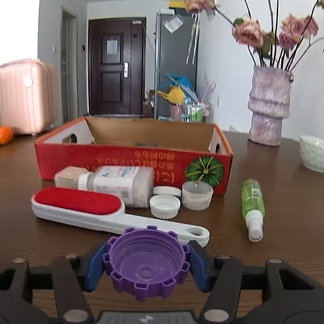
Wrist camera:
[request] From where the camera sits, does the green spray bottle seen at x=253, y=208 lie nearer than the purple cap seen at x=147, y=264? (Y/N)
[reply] N
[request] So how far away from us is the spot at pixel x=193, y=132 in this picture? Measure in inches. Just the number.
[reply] 22.3
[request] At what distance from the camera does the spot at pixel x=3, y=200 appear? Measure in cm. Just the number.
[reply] 32.1
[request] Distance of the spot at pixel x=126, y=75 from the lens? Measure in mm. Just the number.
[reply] 4705
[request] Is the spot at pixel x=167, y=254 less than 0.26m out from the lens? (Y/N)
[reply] Y
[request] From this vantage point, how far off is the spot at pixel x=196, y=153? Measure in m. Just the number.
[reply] 0.350
